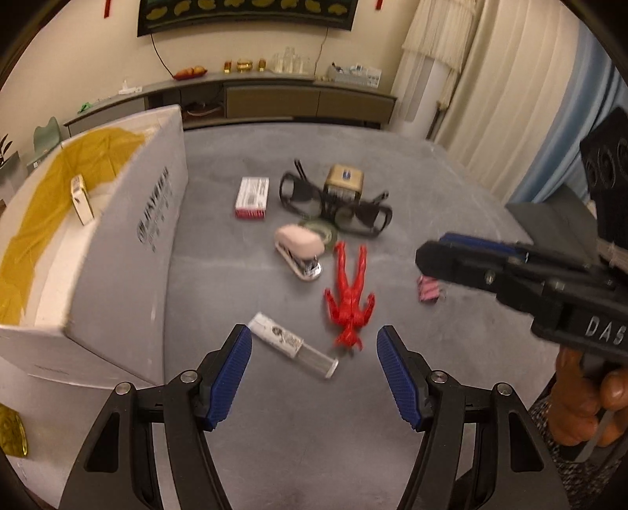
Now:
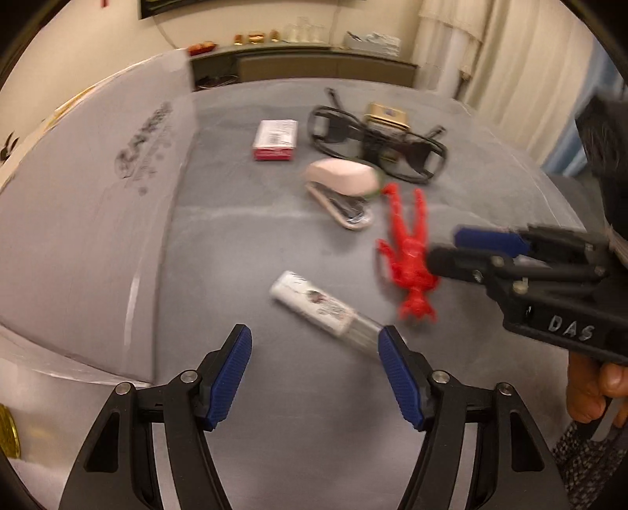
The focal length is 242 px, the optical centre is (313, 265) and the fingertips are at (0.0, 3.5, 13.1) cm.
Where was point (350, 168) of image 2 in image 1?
[304, 238]
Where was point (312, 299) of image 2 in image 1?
[275, 332]
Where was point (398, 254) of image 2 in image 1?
[338, 300]
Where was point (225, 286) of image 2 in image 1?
[213, 322]
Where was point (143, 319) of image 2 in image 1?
[156, 346]
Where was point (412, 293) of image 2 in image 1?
[346, 329]
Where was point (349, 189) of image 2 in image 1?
[302, 254]
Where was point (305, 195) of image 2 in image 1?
[274, 252]
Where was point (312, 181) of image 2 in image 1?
[279, 242]
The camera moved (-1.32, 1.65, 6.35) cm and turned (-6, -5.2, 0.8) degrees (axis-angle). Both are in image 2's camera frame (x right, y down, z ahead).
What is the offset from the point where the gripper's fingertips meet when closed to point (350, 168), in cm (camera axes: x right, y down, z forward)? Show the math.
Match in image 1: (304, 238)
Lens distortion: too large to triangulate
Depth ≈ 15.0 cm
Right of the camera ≈ 2.4 cm
Down from the camera ≈ -6.4 cm
From the fingertips = (right, down, depth) − fingertips = (2.4, -6.4, 15.0) − (0.0, 3.5, 13.1) = (2.4, -9.9, 1.9) cm
Between the fingers? no
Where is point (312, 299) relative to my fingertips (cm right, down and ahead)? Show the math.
Match in image 1: (275, 332)
Lens distortion: too large to triangulate
Depth ≈ 13.3 cm
Right of the camera = (x − centre x) × depth / focal length = (312 − 313) × 13.3 / 242 = -0.1 cm
Down from the camera = (y − centre y) × depth / focal length = (299 − 265) × 13.3 / 242 = 1.9 cm
From the fingertips = (right, down, depth) − fingertips = (-0.1, 1.9, 13.3) − (0.0, 3.5, 13.1) = (-0.1, -1.6, 0.2) cm
Between the fingers? maybe
